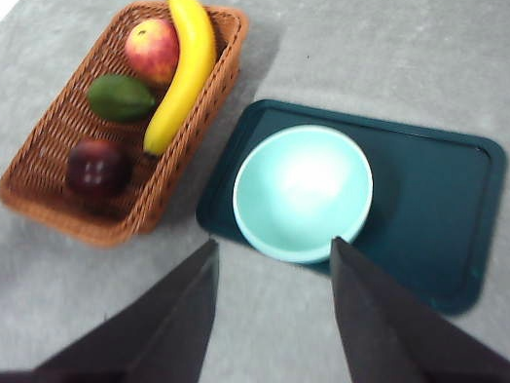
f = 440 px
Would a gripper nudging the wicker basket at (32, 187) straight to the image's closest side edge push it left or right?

left

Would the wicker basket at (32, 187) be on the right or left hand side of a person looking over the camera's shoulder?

left

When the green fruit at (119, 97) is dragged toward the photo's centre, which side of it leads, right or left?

right

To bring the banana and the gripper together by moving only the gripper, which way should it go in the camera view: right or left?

left

